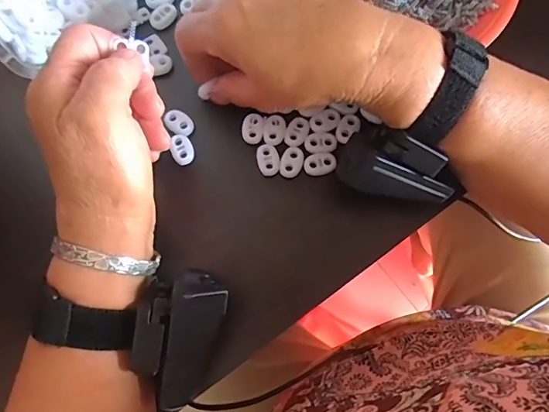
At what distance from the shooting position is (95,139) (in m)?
0.19

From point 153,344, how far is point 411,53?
0.20 m

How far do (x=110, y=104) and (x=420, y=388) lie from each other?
9.03 inches

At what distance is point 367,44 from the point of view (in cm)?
22.6

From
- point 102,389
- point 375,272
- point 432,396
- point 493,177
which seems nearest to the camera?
point 102,389

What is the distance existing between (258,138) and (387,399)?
19.0 centimetres

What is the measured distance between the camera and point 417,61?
0.23 metres

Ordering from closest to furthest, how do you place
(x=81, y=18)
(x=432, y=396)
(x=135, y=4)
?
(x=432, y=396), (x=81, y=18), (x=135, y=4)

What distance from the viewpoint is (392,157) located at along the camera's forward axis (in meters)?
0.25

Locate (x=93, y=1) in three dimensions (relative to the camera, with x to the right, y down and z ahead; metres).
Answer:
(-0.127, -0.143, 0.303)

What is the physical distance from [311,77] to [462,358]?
0.20m

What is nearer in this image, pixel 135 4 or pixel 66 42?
pixel 66 42

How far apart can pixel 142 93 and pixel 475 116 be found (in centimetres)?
18.7

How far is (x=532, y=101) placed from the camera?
24.2 cm

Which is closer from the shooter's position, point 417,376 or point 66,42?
point 66,42

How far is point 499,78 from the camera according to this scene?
0.24m

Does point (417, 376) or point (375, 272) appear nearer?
point (417, 376)

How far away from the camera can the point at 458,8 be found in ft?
1.05

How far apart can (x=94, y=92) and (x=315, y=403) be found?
0.818 feet

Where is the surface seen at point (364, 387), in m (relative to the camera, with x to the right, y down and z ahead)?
(0.062, 0.126, 0.300)

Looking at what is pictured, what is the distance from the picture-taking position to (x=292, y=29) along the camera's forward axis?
0.752 feet

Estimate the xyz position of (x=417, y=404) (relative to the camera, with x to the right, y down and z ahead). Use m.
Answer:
(0.078, 0.108, 0.235)

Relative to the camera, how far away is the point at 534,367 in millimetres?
212
